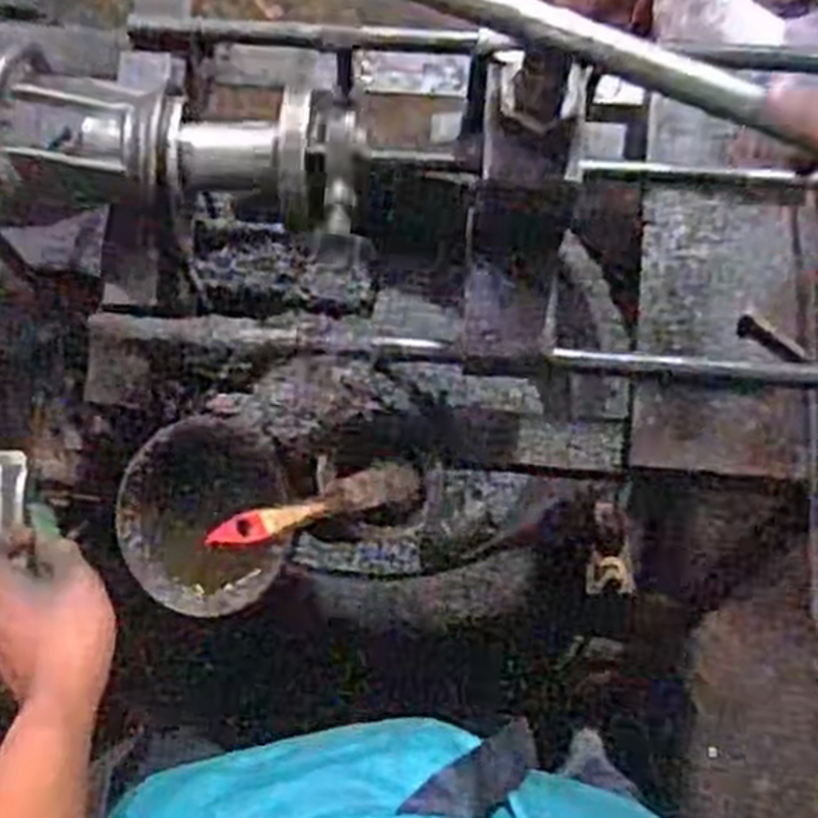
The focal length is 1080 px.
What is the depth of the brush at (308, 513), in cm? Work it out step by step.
Opposite edges: (205, 537), (420, 478)
Actual size across the view ~ 14.1 cm
Size in the image = sqrt((420 - 205)**2 + (537 - 478)**2) = 223 px
Depth = focal length * actual size / size in the image = 1080 * 14.1 / 223 = 68.3 cm
